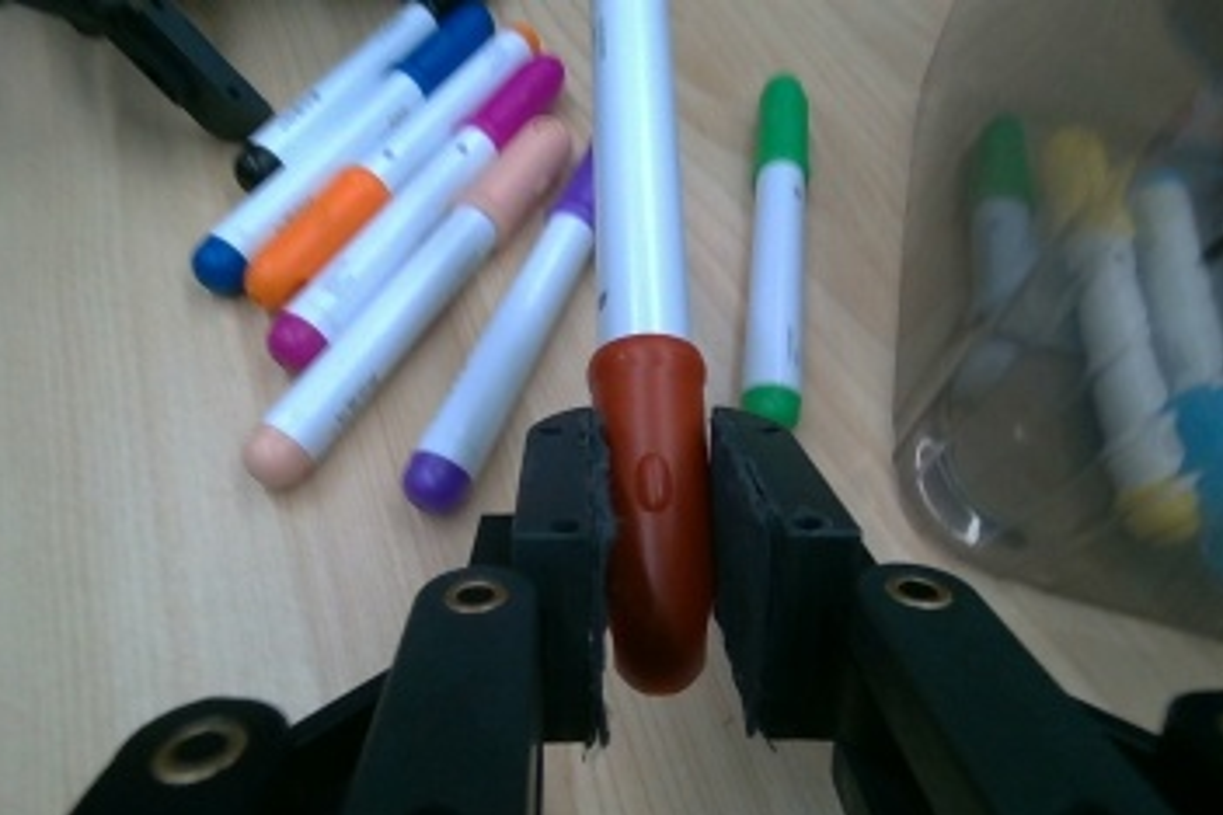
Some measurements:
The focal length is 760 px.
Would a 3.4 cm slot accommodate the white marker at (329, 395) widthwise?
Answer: yes
